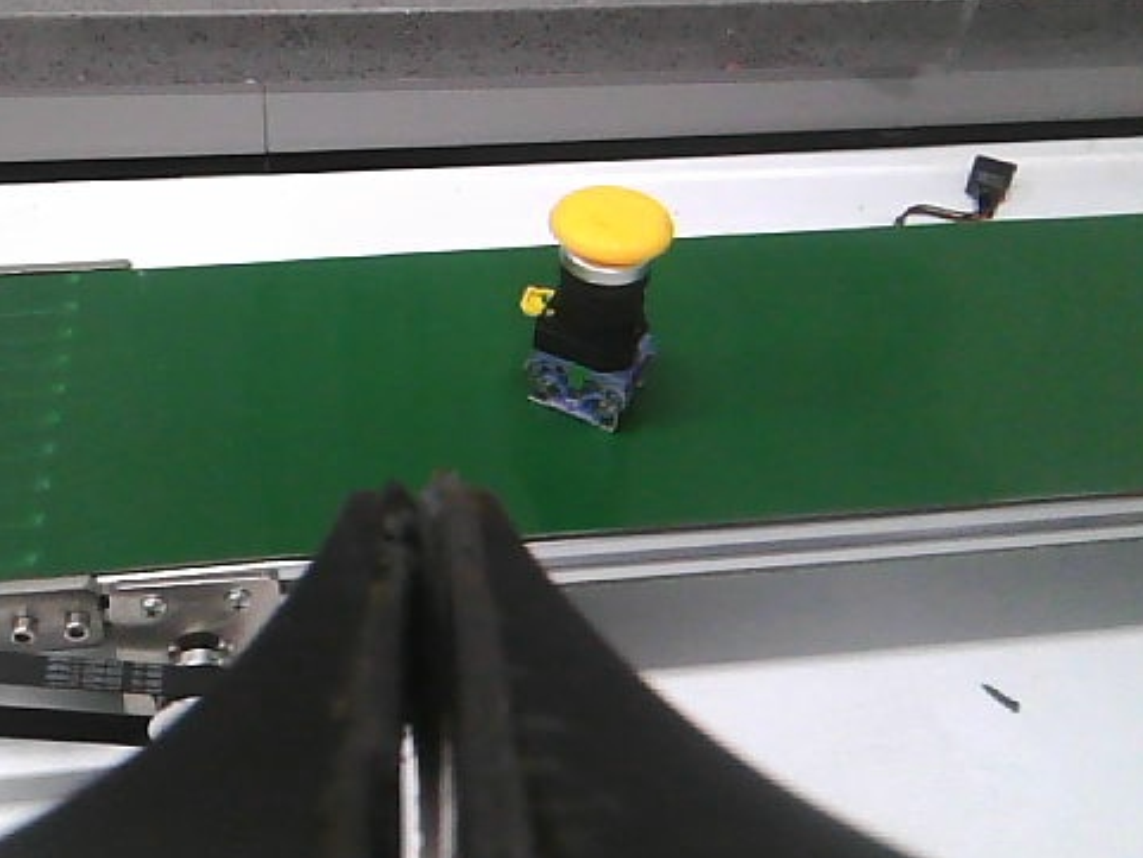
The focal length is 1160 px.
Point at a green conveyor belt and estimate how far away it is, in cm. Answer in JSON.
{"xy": [162, 417], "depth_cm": 38.9}
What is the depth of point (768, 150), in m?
0.672
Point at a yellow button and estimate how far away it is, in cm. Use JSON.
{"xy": [616, 226], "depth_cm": 35.3}
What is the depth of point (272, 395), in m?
0.399
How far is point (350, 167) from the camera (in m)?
0.648
